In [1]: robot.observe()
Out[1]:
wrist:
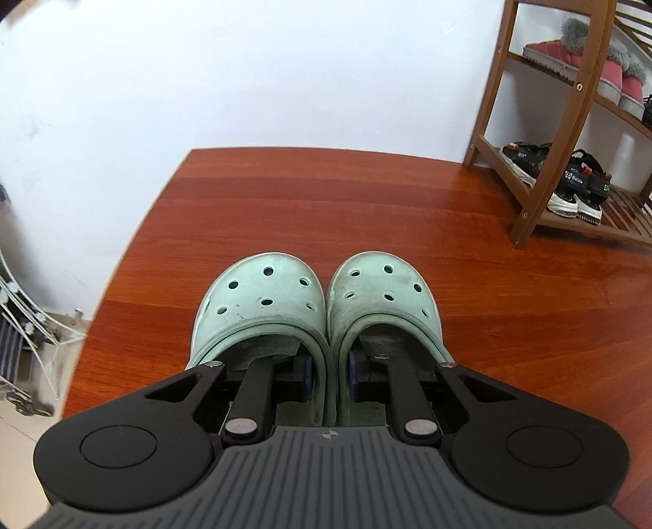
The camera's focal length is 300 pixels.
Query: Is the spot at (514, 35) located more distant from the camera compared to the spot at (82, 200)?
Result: no
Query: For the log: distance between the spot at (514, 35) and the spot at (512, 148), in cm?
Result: around 21.1 cm
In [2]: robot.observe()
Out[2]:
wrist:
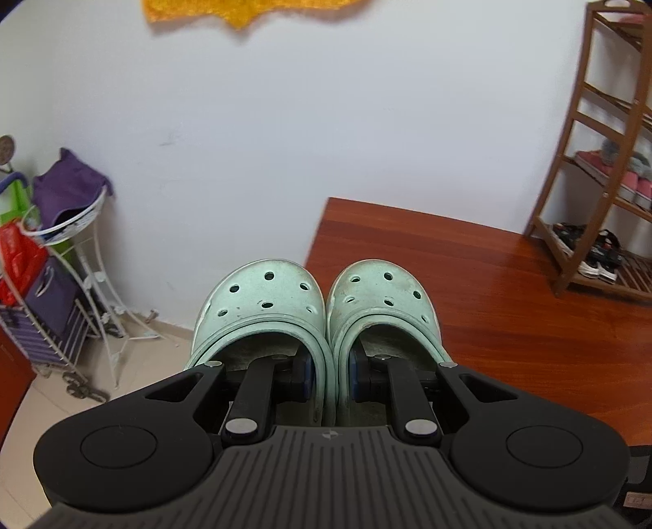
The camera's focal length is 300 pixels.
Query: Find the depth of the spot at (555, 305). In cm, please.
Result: around 49.9 cm
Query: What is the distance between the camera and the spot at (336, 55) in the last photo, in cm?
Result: around 50.9 cm
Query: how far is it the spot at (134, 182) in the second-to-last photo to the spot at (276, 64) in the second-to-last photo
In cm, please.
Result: around 39.5 cm
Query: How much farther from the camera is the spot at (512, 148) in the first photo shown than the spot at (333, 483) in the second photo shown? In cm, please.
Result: 37.5 cm
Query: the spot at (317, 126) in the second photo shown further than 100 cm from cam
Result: no
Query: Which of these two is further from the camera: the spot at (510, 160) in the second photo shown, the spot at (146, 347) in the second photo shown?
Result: the spot at (146, 347) in the second photo shown
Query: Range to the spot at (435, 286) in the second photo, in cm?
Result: around 51.5 cm
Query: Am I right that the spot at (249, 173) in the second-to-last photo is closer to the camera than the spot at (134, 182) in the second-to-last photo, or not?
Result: yes
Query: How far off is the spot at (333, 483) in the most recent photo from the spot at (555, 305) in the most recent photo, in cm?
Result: around 64.3 cm
